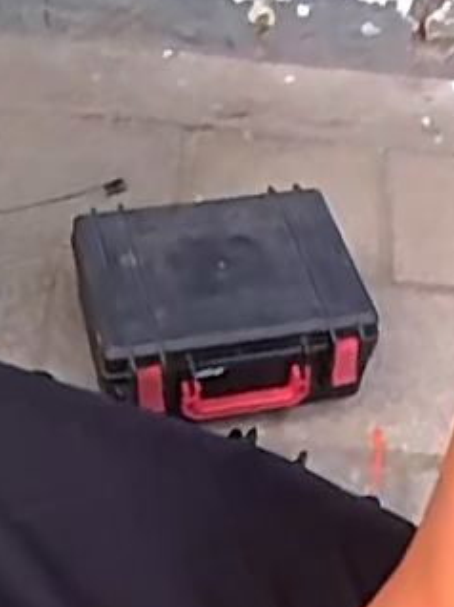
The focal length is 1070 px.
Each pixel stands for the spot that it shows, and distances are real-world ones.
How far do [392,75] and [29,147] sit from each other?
0.49m

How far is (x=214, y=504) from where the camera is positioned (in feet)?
1.67

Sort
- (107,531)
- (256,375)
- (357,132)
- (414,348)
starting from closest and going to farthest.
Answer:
(107,531) < (256,375) < (414,348) < (357,132)

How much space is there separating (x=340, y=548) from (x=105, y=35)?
1053mm

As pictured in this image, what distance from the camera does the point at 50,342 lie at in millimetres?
1137

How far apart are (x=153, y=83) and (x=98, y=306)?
49.9 cm

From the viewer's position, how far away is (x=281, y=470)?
543 mm

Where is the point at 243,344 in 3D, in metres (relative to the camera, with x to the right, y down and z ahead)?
(0.015, 0.039, 1.017)

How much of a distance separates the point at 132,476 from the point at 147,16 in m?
1.02

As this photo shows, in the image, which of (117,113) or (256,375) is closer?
(256,375)

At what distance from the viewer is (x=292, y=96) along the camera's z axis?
1421 mm

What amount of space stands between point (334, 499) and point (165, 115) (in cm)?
97.1

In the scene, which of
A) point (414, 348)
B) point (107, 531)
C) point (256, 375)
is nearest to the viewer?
point (107, 531)

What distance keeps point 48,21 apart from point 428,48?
499 millimetres

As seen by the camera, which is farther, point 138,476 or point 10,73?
point 10,73

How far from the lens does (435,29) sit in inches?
56.45

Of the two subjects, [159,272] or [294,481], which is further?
[159,272]

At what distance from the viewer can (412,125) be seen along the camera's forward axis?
1.42 meters

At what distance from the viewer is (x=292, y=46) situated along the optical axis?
1.44m

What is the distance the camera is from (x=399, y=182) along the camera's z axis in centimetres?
134.0

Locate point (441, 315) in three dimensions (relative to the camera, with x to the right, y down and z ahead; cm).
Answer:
(23.7, 1.4, 119.1)

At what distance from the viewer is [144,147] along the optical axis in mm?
1403

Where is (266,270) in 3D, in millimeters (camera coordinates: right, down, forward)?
(39, -33, 1088)
